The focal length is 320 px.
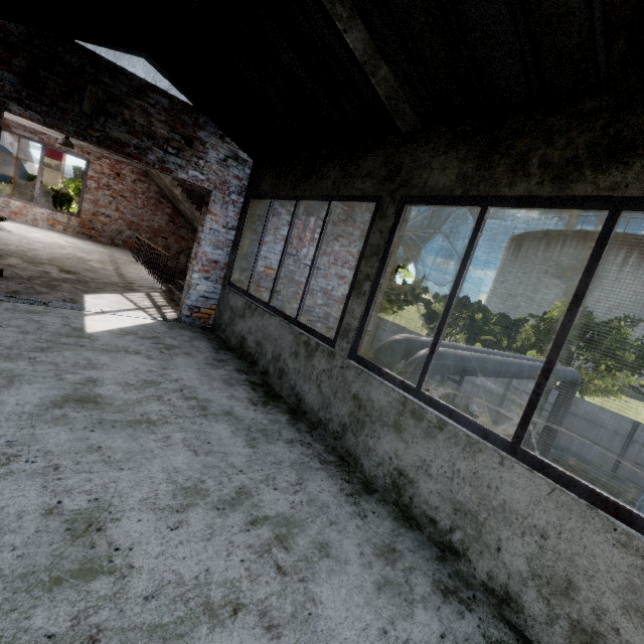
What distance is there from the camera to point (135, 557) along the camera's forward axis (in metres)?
1.51

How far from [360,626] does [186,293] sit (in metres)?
4.97

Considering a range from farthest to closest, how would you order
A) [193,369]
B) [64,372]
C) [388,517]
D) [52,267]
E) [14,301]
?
[52,267] → [14,301] → [193,369] → [64,372] → [388,517]

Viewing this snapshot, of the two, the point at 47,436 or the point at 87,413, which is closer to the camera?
the point at 47,436

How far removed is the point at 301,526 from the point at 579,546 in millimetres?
1468

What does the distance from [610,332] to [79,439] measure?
23.5 m

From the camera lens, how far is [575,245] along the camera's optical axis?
231ft

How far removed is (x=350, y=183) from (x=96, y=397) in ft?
10.0

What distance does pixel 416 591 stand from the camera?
179 cm

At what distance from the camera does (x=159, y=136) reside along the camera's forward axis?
447cm

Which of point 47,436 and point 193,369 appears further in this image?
point 193,369

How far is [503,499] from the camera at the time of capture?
1.89m

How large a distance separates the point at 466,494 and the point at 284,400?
211 centimetres

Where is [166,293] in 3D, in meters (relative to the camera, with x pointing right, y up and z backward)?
(-3.53, 0.65, -7.30)

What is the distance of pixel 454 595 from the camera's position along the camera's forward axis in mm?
1836

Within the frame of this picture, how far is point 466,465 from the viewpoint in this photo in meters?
2.08

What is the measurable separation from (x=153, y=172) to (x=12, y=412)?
12.6 metres

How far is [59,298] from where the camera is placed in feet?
15.6

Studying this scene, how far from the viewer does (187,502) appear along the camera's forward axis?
191 centimetres

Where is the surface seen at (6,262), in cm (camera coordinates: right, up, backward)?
(-572, 109, -584)

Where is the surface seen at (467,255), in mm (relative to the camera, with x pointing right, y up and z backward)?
(1032, 475, -2285)

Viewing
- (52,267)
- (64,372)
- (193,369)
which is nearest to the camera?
(64,372)
